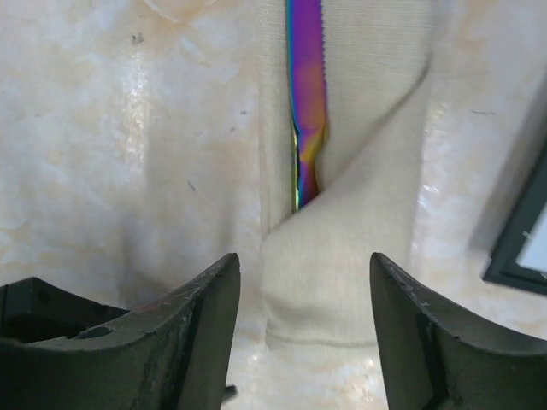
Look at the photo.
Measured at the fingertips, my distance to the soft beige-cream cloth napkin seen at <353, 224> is 68 mm.
